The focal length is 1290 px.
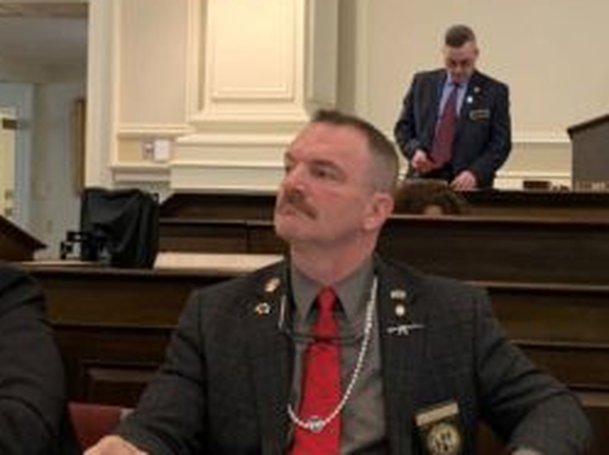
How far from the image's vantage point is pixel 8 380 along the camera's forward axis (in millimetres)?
2374

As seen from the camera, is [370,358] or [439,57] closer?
[370,358]

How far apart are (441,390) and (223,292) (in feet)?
1.46

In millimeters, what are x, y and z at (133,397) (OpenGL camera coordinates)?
(-483, -485, -3738)

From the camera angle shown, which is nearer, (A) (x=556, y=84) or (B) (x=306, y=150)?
(B) (x=306, y=150)

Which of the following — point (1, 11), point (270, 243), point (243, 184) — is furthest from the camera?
point (1, 11)

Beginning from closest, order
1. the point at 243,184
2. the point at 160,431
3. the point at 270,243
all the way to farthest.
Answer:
the point at 160,431 < the point at 270,243 < the point at 243,184

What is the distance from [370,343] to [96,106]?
6.81 meters

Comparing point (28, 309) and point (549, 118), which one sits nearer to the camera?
point (28, 309)

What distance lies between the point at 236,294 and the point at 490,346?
1.55 feet

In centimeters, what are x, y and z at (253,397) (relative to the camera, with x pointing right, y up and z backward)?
(-9, -30, -227)

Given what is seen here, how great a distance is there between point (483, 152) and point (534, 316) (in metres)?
4.10

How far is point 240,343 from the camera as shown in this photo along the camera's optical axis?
90.6 inches

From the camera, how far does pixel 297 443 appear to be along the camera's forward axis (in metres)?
2.25

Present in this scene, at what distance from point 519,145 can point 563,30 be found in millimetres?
807

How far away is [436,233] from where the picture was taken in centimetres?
464

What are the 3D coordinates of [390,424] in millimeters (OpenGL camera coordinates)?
(148, -339, -2214)

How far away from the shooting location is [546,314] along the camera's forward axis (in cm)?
339

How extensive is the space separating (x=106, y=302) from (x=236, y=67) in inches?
178

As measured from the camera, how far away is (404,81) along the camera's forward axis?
8.69m

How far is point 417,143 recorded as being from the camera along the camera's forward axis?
7514 millimetres

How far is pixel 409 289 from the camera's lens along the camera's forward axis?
2.36m

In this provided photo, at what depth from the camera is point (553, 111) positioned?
8.40 metres
